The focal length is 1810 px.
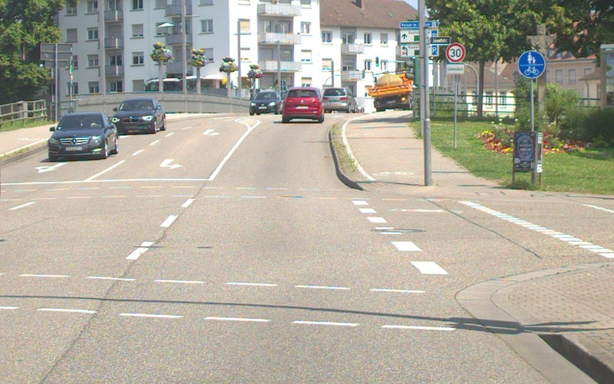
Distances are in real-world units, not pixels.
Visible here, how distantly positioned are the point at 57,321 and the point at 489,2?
6149cm

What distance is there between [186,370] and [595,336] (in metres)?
3.44

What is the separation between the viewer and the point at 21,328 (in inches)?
517

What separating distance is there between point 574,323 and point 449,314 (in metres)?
1.10

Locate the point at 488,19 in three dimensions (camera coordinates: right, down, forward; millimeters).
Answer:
(7348, -6950, 73437)

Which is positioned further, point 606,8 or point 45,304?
point 606,8

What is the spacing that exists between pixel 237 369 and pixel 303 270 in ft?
25.1

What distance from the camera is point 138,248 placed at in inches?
845

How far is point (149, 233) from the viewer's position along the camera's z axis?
24.4 metres

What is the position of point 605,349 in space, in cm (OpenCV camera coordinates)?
(191, 100, 1166)

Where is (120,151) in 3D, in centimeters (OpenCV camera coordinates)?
(-573, -126, 5564)

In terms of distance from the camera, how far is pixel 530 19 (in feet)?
242

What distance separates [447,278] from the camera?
715 inches

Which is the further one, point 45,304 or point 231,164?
point 231,164

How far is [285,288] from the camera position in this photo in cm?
1683

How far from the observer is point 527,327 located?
13.9m

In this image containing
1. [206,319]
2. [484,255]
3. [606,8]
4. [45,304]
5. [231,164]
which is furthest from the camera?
[606,8]

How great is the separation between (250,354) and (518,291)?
5627 mm

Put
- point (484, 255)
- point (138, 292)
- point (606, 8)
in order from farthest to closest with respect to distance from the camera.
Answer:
1. point (606, 8)
2. point (484, 255)
3. point (138, 292)

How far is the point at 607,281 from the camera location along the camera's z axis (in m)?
18.0

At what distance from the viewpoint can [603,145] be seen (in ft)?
186

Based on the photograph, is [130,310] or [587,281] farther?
[587,281]

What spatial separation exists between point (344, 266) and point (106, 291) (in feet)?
12.8
